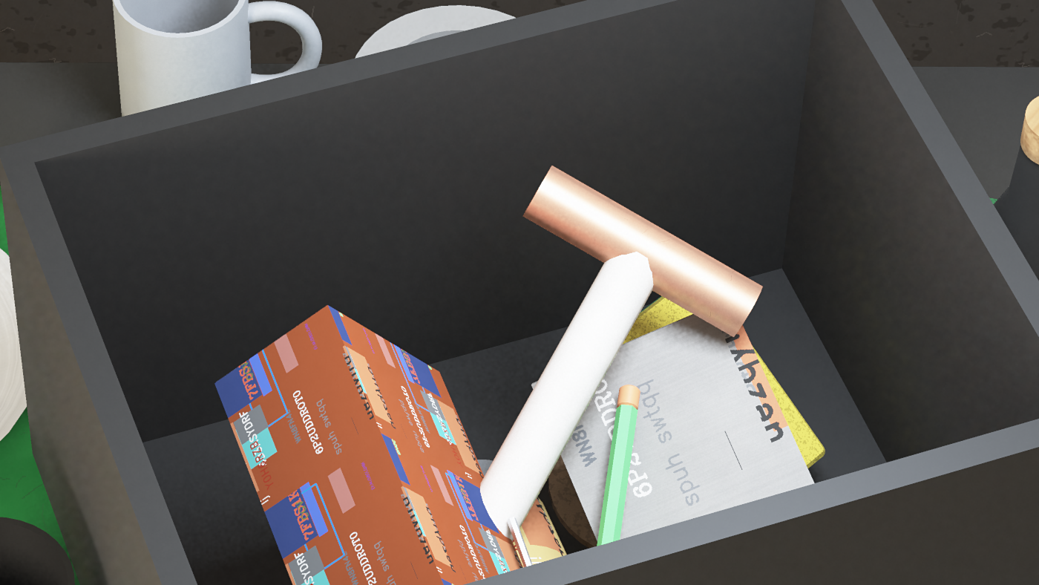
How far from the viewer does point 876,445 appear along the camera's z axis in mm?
1831

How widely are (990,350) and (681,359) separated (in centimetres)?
14.8

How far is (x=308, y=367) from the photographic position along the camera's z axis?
1.63m

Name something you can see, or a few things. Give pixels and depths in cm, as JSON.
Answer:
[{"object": "mug", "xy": [196, 47], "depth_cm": 187.8}]

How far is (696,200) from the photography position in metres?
1.83

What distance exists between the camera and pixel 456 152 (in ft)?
5.71

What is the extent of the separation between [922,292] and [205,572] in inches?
14.18

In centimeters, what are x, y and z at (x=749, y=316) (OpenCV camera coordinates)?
(11.4, 1.2, 188.0)

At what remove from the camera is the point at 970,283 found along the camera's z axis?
5.434 ft

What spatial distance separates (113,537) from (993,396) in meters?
0.39

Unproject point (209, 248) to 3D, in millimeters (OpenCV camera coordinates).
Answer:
(-142, -20, 1729)

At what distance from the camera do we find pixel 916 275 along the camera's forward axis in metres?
1.72

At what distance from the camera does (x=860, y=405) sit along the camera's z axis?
184.0 centimetres

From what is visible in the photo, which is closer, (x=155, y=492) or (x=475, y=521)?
(x=155, y=492)

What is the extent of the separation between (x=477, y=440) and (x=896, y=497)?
12.94 inches

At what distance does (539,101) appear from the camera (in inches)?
68.33

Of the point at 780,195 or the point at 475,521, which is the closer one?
the point at 475,521

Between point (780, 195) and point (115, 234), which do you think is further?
point (780, 195)
